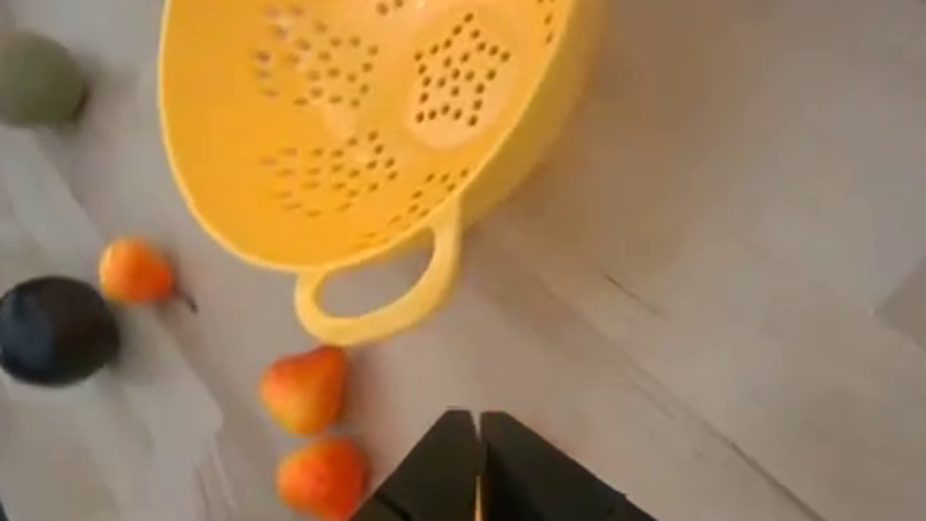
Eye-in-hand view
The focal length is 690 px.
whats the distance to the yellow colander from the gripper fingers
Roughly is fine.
189 mm.

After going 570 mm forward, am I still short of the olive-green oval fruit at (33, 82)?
Nope.

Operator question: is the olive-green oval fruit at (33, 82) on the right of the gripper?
Nope.

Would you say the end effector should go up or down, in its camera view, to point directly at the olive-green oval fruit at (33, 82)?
That's a move up.

